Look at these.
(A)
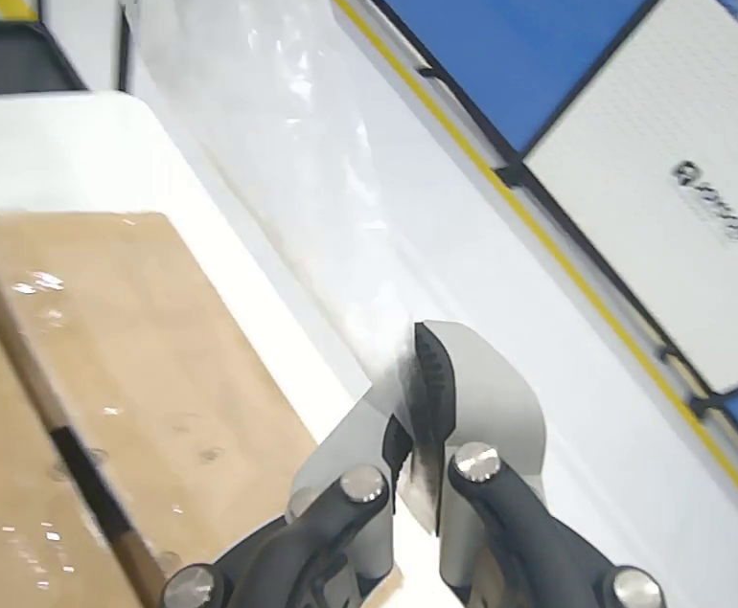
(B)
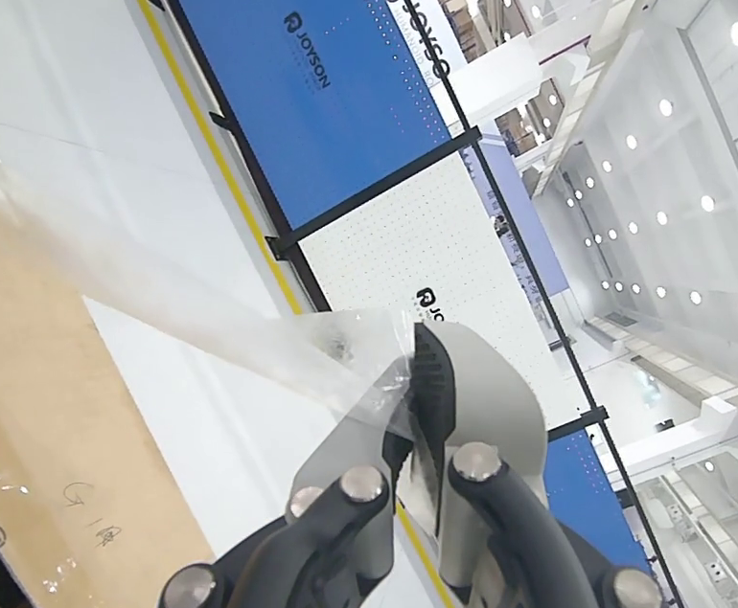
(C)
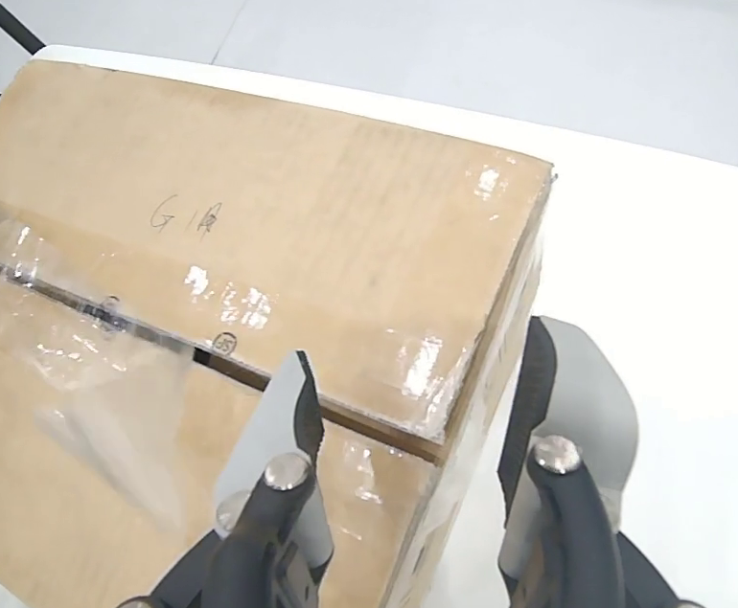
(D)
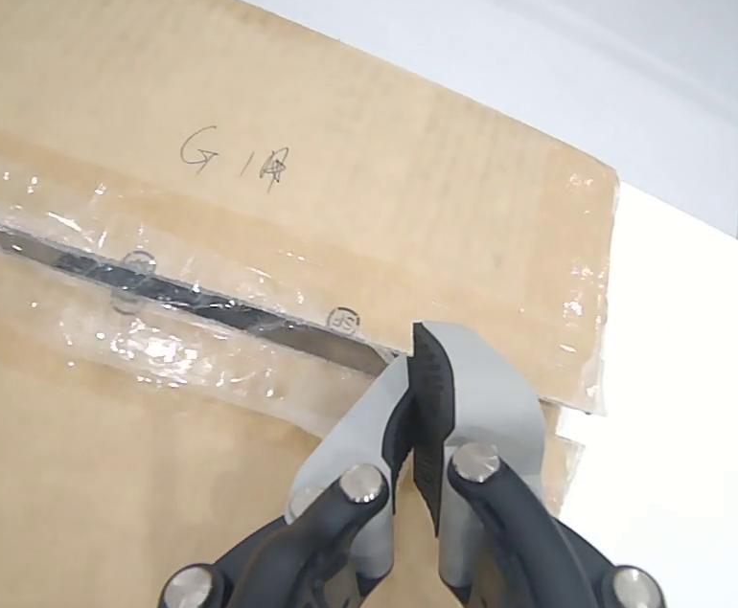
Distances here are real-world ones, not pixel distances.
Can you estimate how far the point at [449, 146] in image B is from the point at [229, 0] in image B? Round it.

About 52 inches

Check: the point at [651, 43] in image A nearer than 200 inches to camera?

Yes

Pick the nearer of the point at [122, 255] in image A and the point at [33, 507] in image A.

The point at [33, 507] in image A

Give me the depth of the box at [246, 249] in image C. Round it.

About 7 inches

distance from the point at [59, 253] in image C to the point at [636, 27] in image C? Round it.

About 53 inches

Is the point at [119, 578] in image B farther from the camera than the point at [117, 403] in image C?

Yes

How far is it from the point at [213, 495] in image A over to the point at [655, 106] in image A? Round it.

About 87 inches

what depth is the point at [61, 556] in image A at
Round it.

About 8 inches

